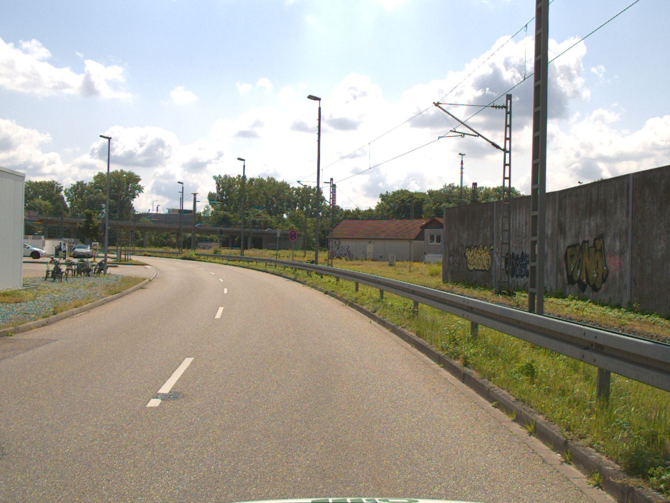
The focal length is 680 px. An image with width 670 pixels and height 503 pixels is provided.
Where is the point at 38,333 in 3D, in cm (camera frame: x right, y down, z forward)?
(-556, 146, 1263)

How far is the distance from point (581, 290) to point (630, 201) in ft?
15.2

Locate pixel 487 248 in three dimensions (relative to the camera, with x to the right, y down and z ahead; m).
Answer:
(7.53, -0.12, 33.56)

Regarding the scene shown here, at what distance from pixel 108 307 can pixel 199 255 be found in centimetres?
6169

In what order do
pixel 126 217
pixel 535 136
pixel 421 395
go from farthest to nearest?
pixel 126 217, pixel 535 136, pixel 421 395

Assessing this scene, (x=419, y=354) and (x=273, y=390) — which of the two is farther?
(x=419, y=354)

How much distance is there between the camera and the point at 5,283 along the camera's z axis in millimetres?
18911

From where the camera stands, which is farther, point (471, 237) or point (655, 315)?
point (471, 237)

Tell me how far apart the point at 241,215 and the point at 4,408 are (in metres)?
62.9

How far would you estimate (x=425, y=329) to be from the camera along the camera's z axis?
11156mm

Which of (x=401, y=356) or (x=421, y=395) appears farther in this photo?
(x=401, y=356)

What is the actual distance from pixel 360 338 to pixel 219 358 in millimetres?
3002

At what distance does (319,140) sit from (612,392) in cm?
3525

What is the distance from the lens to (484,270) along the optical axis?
3371 centimetres

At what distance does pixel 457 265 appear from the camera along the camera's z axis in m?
36.6

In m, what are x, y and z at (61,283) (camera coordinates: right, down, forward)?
(-9.98, 1.14, 24.60)

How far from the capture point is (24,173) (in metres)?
20.1

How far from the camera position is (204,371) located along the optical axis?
8559mm

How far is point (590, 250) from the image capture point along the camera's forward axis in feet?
77.9

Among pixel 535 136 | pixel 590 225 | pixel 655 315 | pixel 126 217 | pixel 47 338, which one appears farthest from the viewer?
pixel 126 217

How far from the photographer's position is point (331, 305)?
1899 centimetres

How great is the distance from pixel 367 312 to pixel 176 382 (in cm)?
883

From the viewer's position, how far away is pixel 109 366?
889 centimetres
